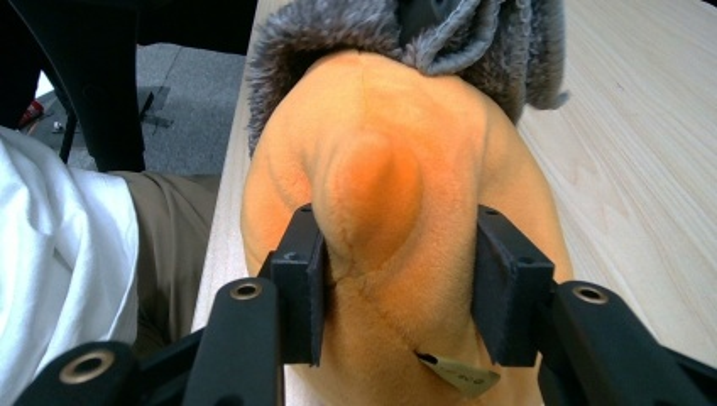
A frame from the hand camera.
depth at the point at (17, 220) = 226mm
straight-line distance the point at (93, 335) to the plush toy at (381, 203) = 252mm
the plush toy at (381, 203) depth from viewpoint = 78mm
the small tag at (460, 373) depth = 86mm
